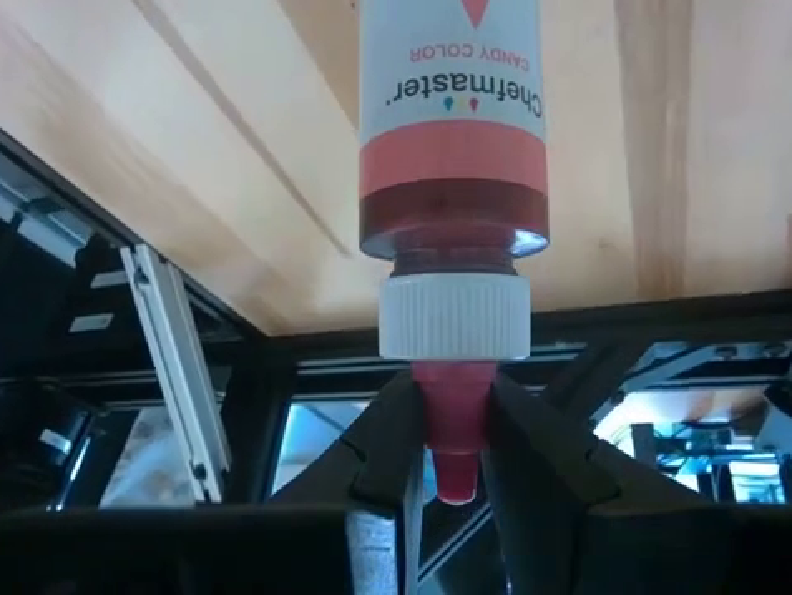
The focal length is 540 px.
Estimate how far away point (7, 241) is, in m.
1.70
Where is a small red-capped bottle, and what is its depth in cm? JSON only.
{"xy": [454, 170], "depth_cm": 8.6}
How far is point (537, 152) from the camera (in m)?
0.09
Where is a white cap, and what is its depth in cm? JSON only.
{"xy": [454, 314], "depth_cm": 8.9}
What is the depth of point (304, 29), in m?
0.16
